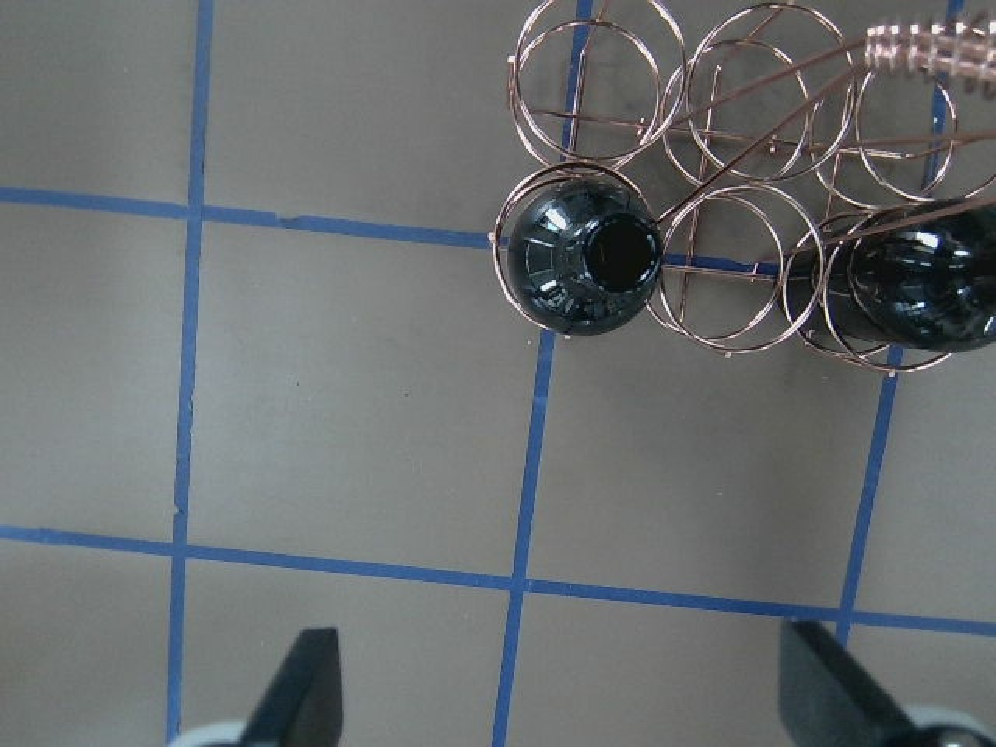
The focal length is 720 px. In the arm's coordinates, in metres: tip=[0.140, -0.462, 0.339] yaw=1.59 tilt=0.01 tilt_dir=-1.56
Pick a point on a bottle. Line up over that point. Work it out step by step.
Bottle: at (585, 248)
Spot straight below the gripper: (527, 411)
Gap right in the picture ≈ 0.015 m
Gap up in the picture ≈ 0.092 m
Picture right, in the arm's axes = (cos(yaw), sin(yaw)) = (cos(1.59), sin(1.59)) = (-0.019, 1.000)
Picture up, in the arm's axes = (-sin(yaw), cos(yaw)) = (-1.000, -0.019)
Move = gap right · picture right + gap up · picture up = 0.015 · (-0.019, 1.000) + 0.092 · (-1.000, -0.019) = (-0.092, 0.013) m
New position = tip + move = (0.140, -0.462) + (-0.092, 0.013) = (0.048, -0.449) m
Length of the move = √((-0.092)² + 0.013²) = 0.093 m
Lined up before moving (within 0.02 m)? 0.093 ≥ 0.02, so no
